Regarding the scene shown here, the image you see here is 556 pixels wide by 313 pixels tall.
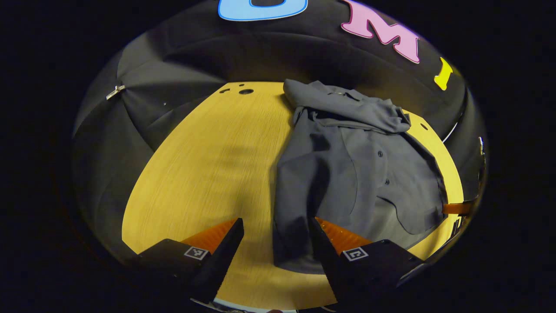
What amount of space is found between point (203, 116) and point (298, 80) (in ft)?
1.332

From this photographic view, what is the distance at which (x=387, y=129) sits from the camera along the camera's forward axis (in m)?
0.274

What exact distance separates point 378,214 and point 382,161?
12.2 centimetres

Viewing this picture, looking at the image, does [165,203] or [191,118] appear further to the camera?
[191,118]

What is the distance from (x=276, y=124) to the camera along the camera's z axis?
30.8 cm

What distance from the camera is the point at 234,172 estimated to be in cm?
22.1

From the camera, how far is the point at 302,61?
0.383 meters

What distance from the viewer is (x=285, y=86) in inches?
13.52

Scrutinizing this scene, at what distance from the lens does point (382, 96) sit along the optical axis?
44.6cm

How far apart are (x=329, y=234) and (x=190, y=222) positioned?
0.608 feet

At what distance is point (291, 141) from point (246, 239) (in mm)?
199

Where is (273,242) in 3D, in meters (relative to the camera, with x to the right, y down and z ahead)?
(-0.007, 0.120, 0.148)

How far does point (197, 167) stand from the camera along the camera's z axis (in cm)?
22.5

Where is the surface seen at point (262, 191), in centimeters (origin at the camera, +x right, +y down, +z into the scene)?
(-2.4, 5.3, 19.9)

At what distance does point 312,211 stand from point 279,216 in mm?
46

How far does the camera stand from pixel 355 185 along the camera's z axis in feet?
0.645

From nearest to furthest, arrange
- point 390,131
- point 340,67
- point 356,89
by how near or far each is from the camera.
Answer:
1. point 390,131
2. point 340,67
3. point 356,89

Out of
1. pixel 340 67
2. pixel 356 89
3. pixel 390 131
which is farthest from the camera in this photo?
pixel 356 89

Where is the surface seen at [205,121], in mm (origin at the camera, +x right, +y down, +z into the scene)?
(-195, -115, 323)

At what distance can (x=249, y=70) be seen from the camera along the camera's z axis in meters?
0.456

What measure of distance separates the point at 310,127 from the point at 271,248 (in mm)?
265

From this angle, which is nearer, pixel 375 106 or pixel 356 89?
pixel 375 106

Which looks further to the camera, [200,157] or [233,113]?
[233,113]
